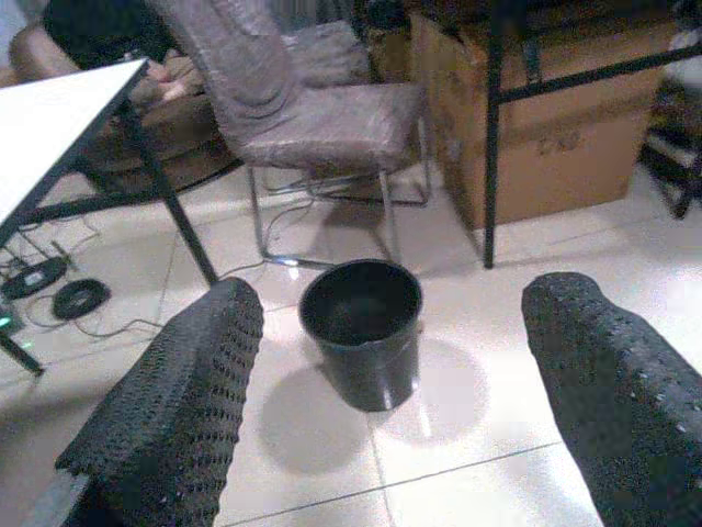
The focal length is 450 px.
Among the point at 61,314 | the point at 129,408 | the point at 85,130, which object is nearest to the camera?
the point at 129,408

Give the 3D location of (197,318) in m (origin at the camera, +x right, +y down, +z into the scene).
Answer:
(-0.027, 0.010, 0.077)

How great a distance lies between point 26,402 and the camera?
1.092 metres

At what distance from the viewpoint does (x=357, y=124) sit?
1.036 meters

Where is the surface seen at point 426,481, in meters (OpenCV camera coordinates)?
(0.131, 0.403, 0.823)

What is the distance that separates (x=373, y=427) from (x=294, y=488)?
189mm

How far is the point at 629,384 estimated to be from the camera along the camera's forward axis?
64 millimetres

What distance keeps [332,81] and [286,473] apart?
42.83 inches

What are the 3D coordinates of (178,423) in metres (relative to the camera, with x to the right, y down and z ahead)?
(-0.024, 0.022, 0.060)

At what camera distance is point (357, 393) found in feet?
2.900

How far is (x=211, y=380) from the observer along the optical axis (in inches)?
2.79

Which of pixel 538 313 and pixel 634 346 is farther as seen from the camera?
pixel 538 313

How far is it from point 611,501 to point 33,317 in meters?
1.614

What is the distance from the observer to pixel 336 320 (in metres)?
0.971

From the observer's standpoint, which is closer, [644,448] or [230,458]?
[644,448]

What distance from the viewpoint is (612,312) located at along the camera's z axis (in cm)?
7.6

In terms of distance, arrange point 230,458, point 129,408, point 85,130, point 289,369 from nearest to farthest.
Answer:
point 129,408 < point 230,458 < point 85,130 < point 289,369

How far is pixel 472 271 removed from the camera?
117.3 cm

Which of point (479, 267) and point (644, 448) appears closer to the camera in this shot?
point (644, 448)

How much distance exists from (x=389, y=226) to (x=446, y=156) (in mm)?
407

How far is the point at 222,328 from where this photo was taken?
0.256ft

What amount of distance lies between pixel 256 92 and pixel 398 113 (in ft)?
1.197

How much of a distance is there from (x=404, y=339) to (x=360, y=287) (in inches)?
7.54
